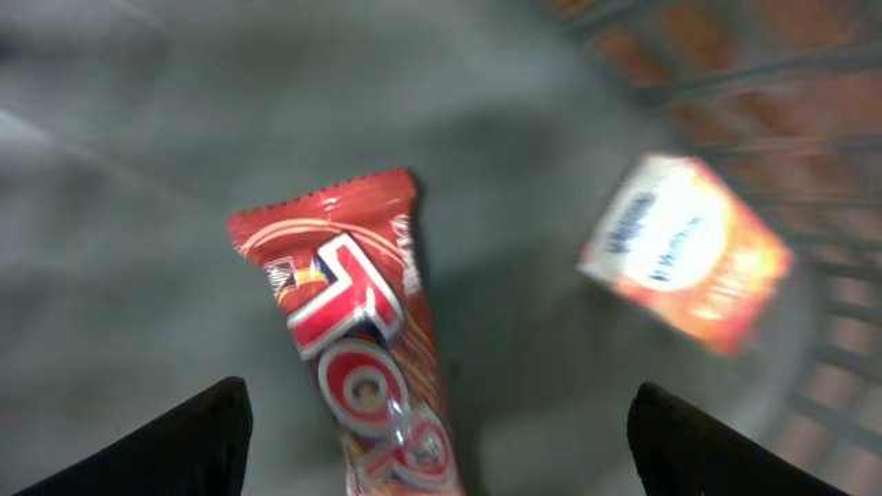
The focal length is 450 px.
Relative to the end effector, the wrapper at (684, 252) falls on the right.
The along-axis distance from the fingertips to the wrapper at (684, 252) works out to 3 in.
